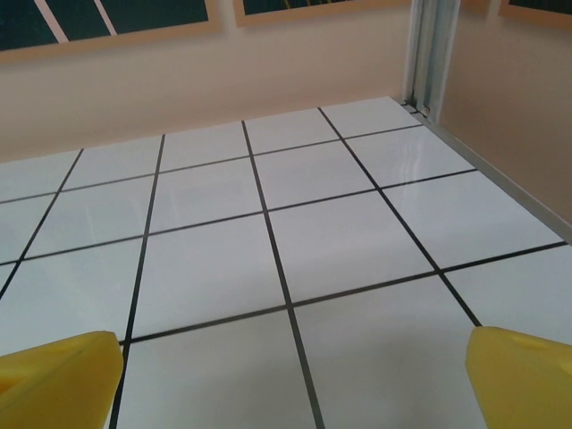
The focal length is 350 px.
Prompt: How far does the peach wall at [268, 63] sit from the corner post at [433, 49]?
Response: It comes to 211 millimeters.

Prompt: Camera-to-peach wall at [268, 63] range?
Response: Its depth is about 447 millimeters.

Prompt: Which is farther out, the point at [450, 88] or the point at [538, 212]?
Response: The point at [450, 88], by depth.

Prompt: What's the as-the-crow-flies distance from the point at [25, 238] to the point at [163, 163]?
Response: Close to 144 millimeters.

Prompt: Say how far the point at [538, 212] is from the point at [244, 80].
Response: Around 354 millimeters.

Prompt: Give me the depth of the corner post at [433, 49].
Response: Maybe 446 millimeters.

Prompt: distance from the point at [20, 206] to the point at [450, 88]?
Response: Roughly 509 millimeters in a straight line.

